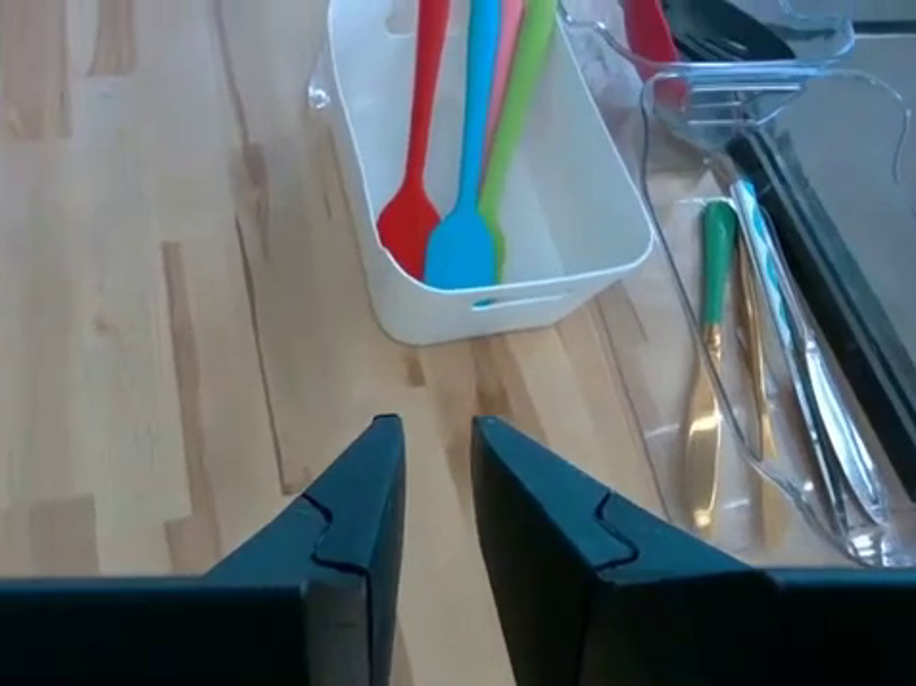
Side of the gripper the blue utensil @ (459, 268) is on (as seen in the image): right
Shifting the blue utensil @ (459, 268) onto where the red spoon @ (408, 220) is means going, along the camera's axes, 29 mm left, 27 mm up and 4 mm forward.
